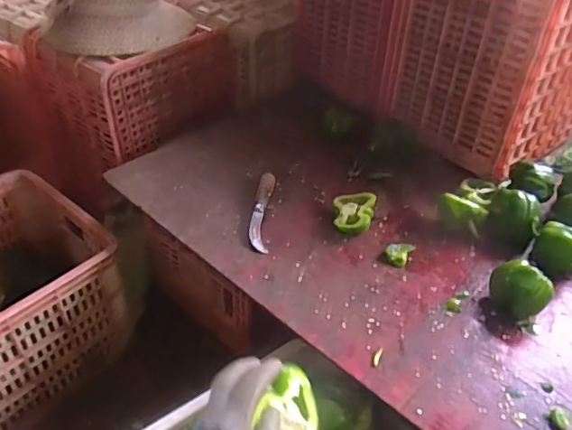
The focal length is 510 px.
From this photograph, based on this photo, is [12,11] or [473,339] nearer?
[473,339]

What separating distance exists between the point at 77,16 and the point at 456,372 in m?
1.048

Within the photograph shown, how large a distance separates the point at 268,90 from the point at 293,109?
0.160 m

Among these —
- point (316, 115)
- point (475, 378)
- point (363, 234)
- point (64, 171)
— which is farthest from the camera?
point (64, 171)

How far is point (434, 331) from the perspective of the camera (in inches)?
27.40

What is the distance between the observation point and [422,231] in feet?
2.873

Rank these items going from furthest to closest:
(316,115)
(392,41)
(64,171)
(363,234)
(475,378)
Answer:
(64,171) → (316,115) → (392,41) → (363,234) → (475,378)

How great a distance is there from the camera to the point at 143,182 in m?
0.939

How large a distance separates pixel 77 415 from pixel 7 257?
1.630 feet

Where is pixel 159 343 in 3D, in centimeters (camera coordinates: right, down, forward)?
(-26.1, 26.4, 103.9)

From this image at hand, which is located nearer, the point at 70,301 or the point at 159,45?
the point at 70,301

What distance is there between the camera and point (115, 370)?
3.372 ft

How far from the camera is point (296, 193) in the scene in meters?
0.936

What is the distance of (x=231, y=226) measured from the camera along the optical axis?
85.0 cm

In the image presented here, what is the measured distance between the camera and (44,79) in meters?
1.200

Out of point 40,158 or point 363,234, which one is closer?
point 363,234

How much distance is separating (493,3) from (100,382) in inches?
39.98

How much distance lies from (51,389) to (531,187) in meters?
0.958

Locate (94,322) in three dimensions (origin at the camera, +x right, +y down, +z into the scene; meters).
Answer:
(-0.369, 0.206, 0.973)

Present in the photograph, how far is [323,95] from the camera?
124.7 cm

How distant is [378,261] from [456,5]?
490 millimetres

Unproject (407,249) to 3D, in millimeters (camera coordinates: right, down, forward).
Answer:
(197, 56, 819)

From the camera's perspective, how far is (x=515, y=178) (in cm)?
93.6
